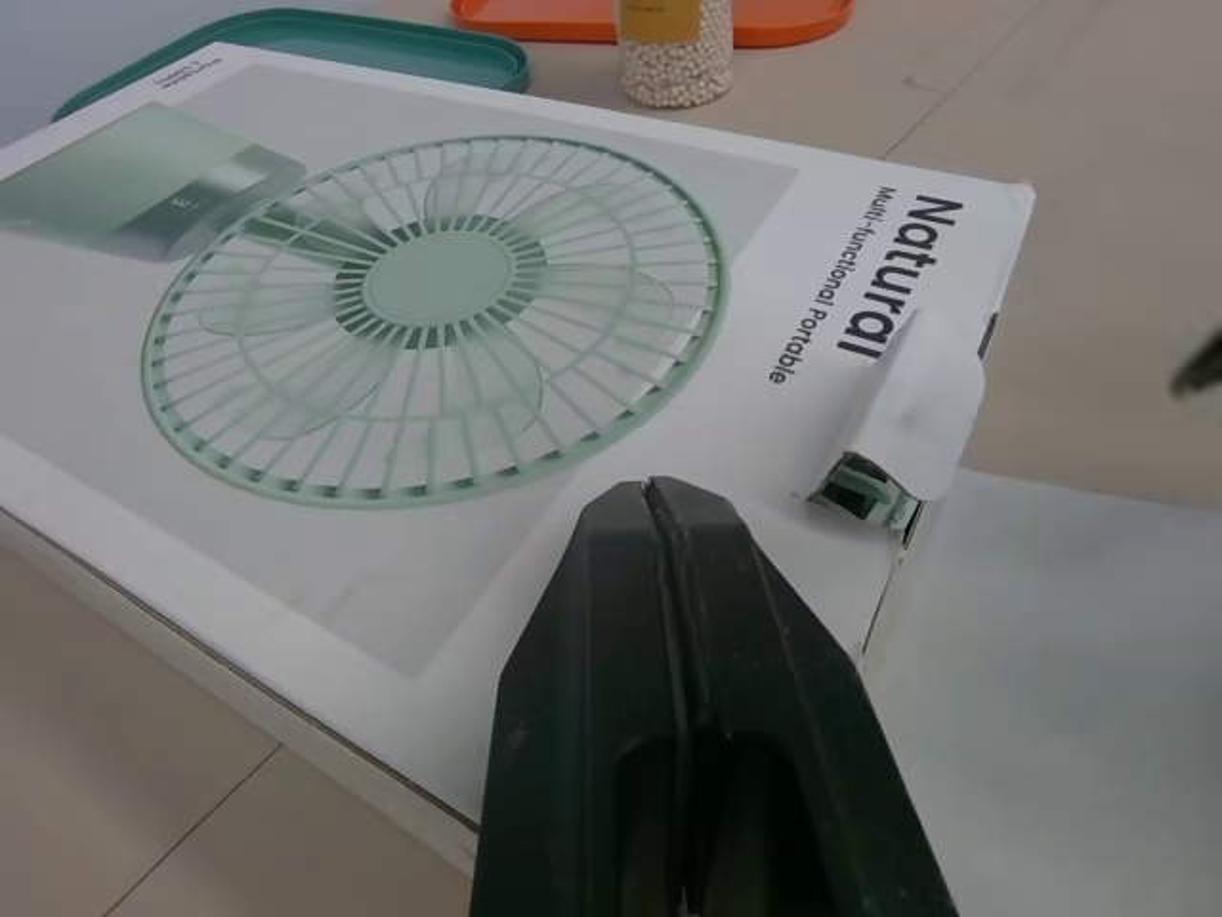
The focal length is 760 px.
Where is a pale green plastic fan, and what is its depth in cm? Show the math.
Location: (447, 319)
Opposite edges: (146, 395), (720, 251)
Apparent size = √((720 − 146)² + (395 − 251)²) = 592 px
Real size ≈ 10.6 cm
Depth = focal length × real size ÷ apparent size = 760 × 10.6 ÷ 592 = 13.6 cm
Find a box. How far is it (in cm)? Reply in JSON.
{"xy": [350, 323], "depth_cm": 13.9}
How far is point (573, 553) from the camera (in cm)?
8.4
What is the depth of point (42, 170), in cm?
18.5
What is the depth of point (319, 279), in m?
0.15
